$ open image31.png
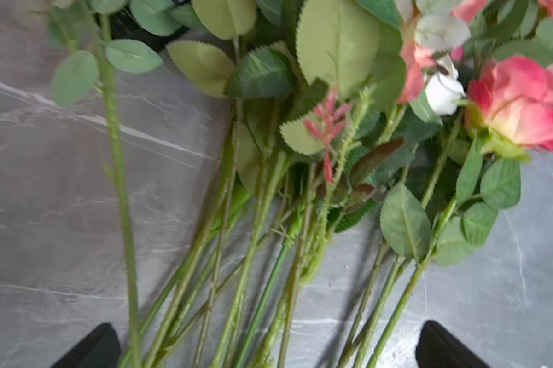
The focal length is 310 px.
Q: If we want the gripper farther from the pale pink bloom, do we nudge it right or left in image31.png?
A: Left.
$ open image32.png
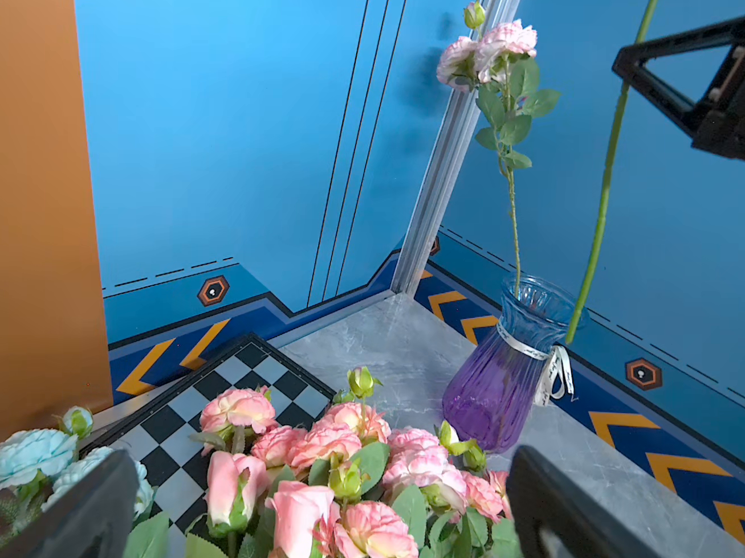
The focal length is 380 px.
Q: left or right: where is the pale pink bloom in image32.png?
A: Left.
